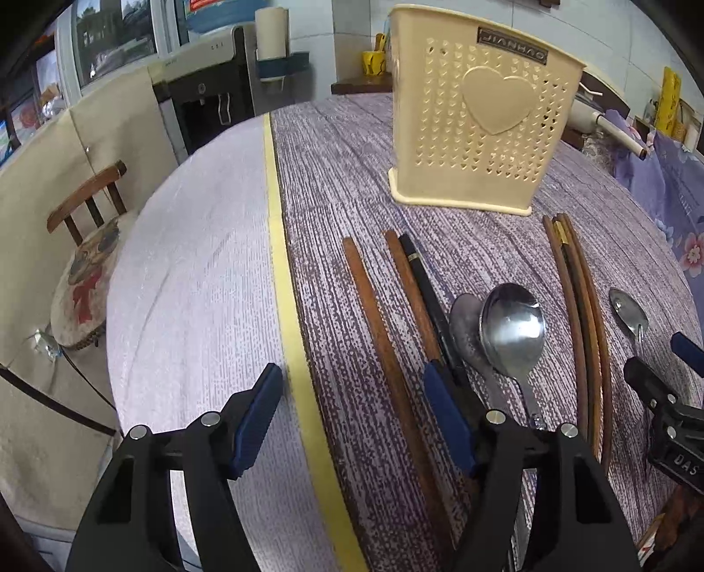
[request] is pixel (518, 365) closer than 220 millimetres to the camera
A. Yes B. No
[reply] A
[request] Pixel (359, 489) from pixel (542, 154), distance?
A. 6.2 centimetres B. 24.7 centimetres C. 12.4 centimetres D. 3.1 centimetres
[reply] B
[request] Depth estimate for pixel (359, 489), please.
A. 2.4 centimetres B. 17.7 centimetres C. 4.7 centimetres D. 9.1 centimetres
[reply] D
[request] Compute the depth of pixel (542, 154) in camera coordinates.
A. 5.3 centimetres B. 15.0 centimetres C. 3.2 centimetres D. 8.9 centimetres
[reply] B
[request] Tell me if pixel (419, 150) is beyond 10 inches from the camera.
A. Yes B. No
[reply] B
